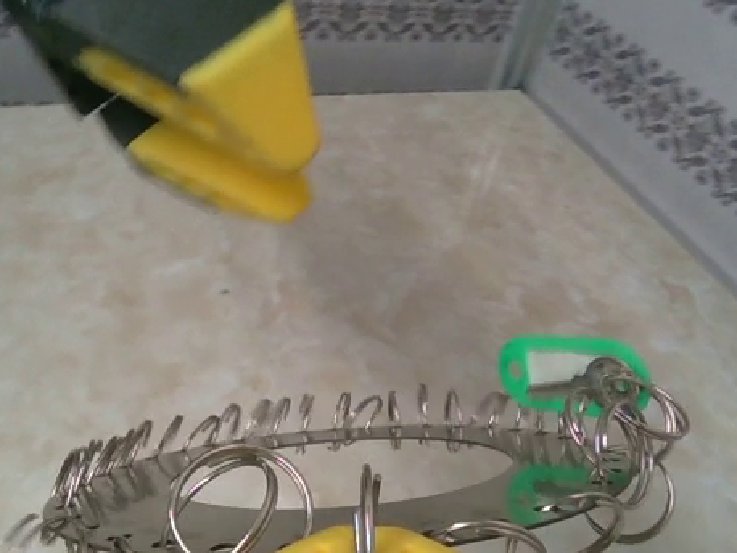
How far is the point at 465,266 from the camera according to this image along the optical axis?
0.54 m

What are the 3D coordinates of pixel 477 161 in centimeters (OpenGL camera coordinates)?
(11.2, 11.8, -66.8)

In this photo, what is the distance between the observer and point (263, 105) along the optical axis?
16.4 cm

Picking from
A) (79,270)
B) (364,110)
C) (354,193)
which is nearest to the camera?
(79,270)

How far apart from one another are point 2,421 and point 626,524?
0.38 m

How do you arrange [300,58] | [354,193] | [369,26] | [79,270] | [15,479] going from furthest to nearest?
1. [369,26]
2. [354,193]
3. [79,270]
4. [15,479]
5. [300,58]

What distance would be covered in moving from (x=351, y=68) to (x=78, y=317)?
47.7cm

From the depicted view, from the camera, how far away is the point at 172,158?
216 mm

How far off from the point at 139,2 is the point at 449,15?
0.69 metres

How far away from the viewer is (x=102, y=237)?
48.3cm

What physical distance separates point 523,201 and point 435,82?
0.917 feet

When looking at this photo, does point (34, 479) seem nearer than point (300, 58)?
No

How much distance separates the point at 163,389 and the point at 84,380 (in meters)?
0.05

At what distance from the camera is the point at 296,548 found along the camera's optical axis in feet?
0.26

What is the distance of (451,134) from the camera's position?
69.9cm

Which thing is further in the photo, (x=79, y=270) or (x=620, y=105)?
(x=620, y=105)

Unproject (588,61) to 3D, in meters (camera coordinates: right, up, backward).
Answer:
(0.258, 0.252, -0.764)

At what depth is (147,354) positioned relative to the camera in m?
0.41

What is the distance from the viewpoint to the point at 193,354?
1.366 feet

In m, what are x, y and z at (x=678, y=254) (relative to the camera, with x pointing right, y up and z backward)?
(0.296, 0.020, -0.607)

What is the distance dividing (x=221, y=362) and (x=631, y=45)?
57.0 cm

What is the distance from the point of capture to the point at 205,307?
17.67 inches

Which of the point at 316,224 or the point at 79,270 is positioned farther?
the point at 316,224
